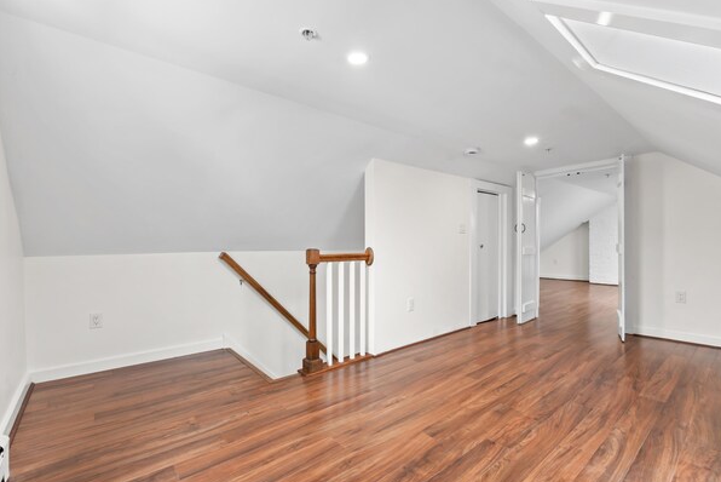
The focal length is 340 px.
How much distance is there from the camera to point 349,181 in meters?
3.14

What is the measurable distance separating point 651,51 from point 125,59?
234 cm

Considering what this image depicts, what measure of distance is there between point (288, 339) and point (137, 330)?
153 centimetres

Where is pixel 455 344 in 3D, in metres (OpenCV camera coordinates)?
(0.96, 1.04, 3.40)

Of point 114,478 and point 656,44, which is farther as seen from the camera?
point 114,478

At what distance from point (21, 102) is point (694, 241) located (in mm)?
5490

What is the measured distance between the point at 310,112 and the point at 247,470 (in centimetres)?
214

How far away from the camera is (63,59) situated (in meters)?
1.69

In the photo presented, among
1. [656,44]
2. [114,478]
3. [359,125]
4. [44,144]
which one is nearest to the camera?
[656,44]

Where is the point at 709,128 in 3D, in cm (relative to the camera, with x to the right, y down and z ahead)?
(188, -60, 181)

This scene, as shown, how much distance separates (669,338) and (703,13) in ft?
13.3

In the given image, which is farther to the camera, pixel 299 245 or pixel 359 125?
pixel 299 245

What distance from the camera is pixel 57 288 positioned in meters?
2.63

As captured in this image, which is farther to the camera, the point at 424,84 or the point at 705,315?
the point at 705,315

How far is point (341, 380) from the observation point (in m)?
2.51

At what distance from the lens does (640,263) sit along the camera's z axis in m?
3.78

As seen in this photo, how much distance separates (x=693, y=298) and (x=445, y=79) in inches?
142

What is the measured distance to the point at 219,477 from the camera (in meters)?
1.48

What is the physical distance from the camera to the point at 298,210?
3.16 meters

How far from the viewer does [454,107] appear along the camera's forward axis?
239 centimetres

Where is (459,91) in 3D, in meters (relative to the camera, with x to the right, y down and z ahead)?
(0.63, -0.95, 2.16)

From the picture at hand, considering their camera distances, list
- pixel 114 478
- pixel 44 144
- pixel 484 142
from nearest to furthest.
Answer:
pixel 114 478 < pixel 44 144 < pixel 484 142

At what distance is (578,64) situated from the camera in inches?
65.7
